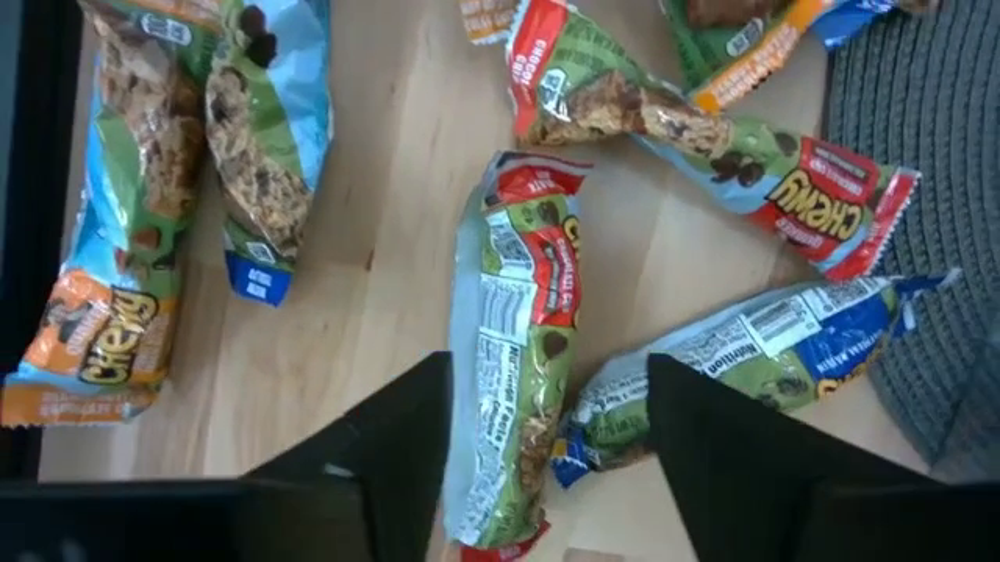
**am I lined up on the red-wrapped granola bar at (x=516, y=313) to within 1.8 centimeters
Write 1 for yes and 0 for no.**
1

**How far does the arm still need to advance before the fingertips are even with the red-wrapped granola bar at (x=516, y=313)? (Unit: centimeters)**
4.0 centimeters

